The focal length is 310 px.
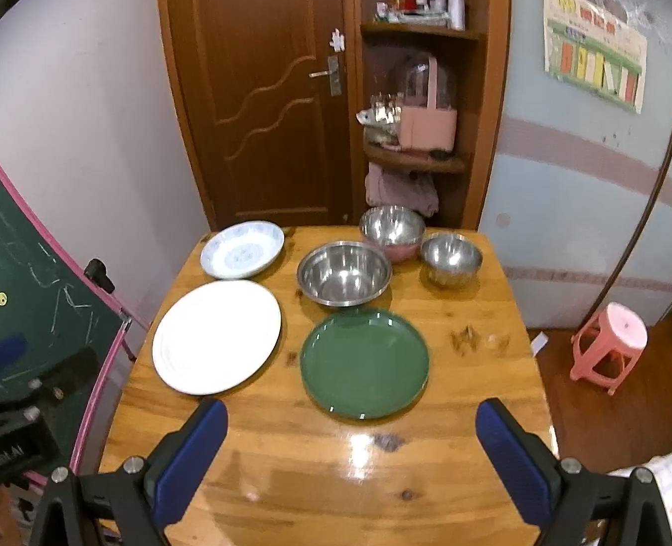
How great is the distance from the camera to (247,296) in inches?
20.14

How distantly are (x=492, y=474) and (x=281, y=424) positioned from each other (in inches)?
10.88

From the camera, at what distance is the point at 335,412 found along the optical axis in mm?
346

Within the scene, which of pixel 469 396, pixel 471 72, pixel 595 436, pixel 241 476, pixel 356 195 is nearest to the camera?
pixel 241 476

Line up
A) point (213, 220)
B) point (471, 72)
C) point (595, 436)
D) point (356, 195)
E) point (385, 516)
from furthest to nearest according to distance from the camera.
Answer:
point (213, 220), point (356, 195), point (595, 436), point (471, 72), point (385, 516)

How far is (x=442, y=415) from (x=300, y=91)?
1.380 meters

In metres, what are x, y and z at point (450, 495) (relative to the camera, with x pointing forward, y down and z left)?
(0.263, 0.252, -0.131)

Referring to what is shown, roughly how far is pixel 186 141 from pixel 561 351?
2.129m

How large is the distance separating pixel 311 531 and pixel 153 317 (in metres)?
1.250

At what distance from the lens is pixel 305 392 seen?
0.386m

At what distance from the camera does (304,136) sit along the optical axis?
1.374m

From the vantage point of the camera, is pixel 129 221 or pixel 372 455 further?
pixel 129 221

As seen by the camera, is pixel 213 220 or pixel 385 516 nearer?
pixel 385 516

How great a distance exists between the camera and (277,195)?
1.609 meters

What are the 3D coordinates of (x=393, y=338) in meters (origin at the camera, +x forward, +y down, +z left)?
(0.429, 0.095, -0.083)

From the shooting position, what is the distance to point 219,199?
164.2 centimetres

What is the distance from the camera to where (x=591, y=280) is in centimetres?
96.0

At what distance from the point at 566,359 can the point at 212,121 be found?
6.730ft

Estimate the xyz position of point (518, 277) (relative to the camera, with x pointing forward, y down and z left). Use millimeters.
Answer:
(1013, 1, -691)

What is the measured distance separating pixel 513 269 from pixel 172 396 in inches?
43.41

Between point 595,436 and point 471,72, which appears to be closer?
point 471,72

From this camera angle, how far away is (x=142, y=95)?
974 mm

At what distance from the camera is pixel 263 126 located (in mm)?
1349
